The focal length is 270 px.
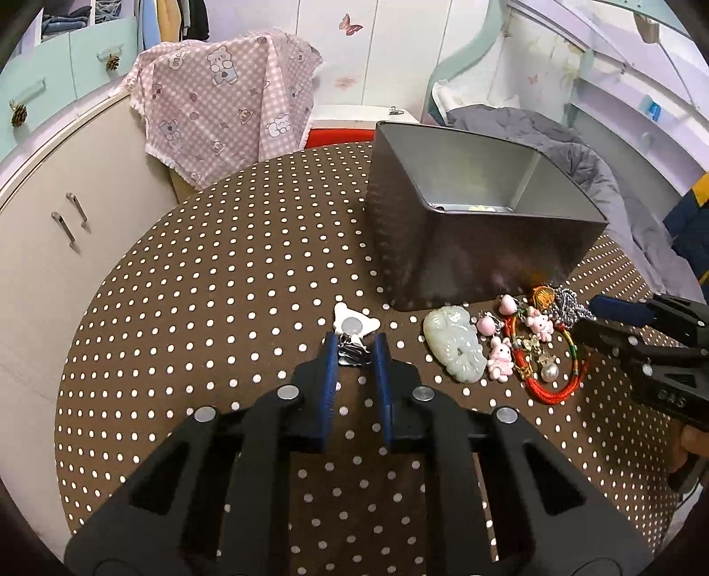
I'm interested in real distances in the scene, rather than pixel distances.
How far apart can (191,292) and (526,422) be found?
17.0 cm

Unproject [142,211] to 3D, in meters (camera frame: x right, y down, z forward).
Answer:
(-0.712, -0.208, 0.688)

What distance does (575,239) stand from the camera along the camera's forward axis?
0.122 metres

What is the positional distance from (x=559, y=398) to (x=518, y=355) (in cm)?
4.0

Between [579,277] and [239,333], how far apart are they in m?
0.260

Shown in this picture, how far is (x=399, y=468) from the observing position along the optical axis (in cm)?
9.4

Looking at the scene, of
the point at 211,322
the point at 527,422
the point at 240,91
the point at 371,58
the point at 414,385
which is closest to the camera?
the point at 527,422

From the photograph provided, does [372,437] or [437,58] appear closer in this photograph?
[372,437]

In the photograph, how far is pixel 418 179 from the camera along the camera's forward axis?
0.188 metres

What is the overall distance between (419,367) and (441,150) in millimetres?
141

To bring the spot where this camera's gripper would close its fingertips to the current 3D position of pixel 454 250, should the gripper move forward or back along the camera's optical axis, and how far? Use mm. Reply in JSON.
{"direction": "back", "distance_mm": 18}

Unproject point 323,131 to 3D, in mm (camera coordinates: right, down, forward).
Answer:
(-155, -669, 1160)

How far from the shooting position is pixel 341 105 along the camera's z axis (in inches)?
52.45

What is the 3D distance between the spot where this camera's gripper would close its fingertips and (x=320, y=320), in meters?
0.023

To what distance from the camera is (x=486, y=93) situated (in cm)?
131.0

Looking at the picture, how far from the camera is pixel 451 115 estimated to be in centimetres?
115.5

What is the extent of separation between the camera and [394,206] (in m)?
0.131

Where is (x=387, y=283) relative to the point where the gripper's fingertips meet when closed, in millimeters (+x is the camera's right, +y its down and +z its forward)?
(18, -29, 25)

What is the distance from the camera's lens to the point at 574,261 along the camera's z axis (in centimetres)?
14.1

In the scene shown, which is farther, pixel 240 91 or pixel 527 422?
pixel 240 91

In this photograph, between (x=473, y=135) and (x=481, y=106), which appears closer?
(x=473, y=135)

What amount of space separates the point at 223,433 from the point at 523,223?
0.138 meters

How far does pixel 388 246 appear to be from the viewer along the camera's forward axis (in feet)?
0.484

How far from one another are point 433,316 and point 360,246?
66 millimetres

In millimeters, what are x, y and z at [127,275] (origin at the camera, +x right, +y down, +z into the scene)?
(-157, 1, 140)

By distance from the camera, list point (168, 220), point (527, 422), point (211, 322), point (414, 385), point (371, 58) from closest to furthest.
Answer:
1. point (527, 422)
2. point (414, 385)
3. point (211, 322)
4. point (168, 220)
5. point (371, 58)

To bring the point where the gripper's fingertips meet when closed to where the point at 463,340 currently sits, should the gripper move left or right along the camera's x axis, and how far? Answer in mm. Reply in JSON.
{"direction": "right", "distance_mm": 55}
